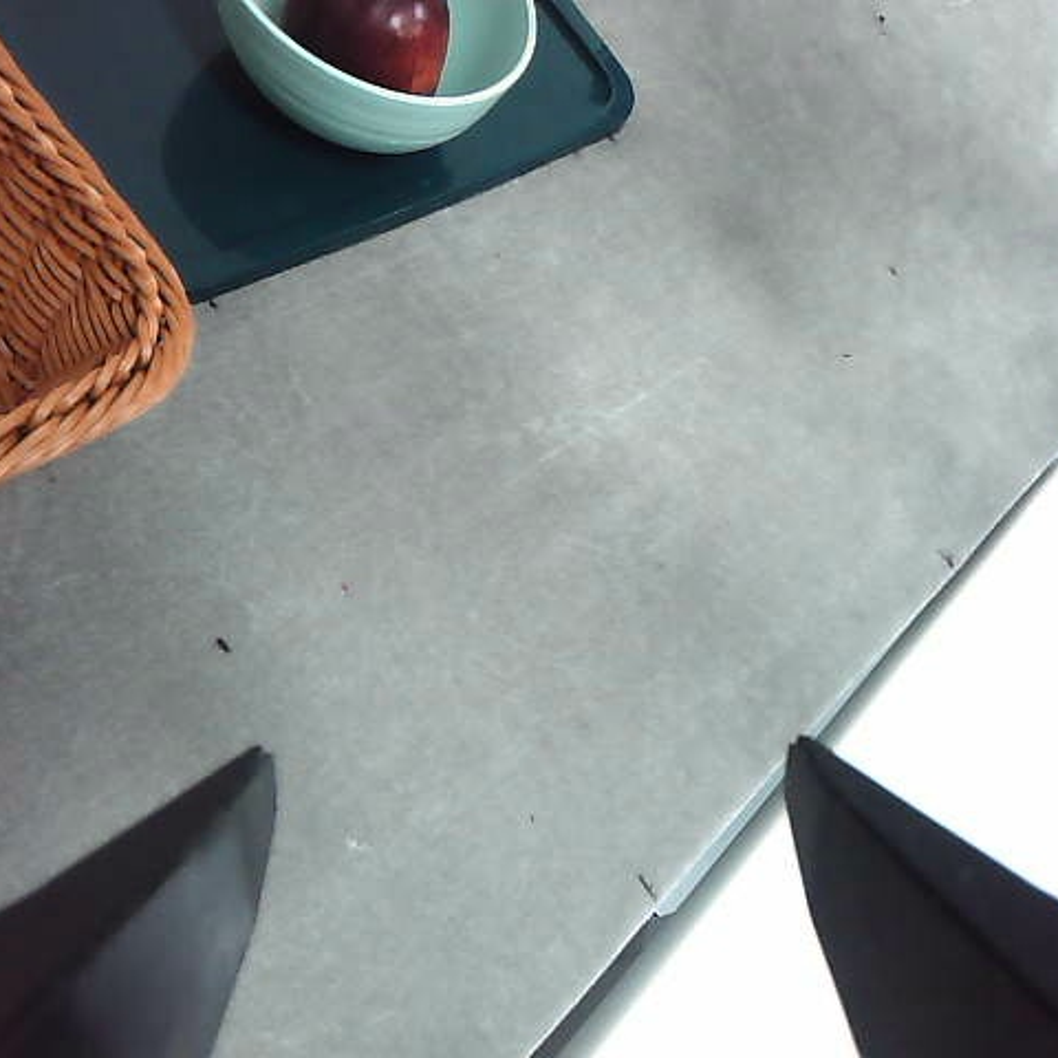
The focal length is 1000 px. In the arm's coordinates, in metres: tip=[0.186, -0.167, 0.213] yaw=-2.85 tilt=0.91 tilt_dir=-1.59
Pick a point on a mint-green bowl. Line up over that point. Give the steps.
Mint-green bowl: at (349, 111)
Where the gripper would land: (288, 941)
Error right in the image ≈ -0.019 m (measured parallel to the ground, though from here the point appears right of the landing spot)
Error up in the image ≈ 0.259 m
Image right, in the arm's axes = (cos(yaw), sin(yaw)) = (cos(-2.85), sin(-2.85)) = (-0.958, -0.287)
Image up, in the arm's axes = (-sin(yaw), cos(yaw)) = (0.287, -0.958)
Move = error right × image right + error up × image up = -0.019 × (-0.958, -0.287) + 0.259 × (0.287, -0.958) = (0.093, -0.243) m
Goal = tip + move = (0.186, -0.167) + (0.093, -0.243) = (0.279, -0.410) m
Length of the move = √(0.093² + (-0.243)²) = 0.260 m
Lined up to begin with (within 0.02 m)? 0.260 ≥ 0.02, so no
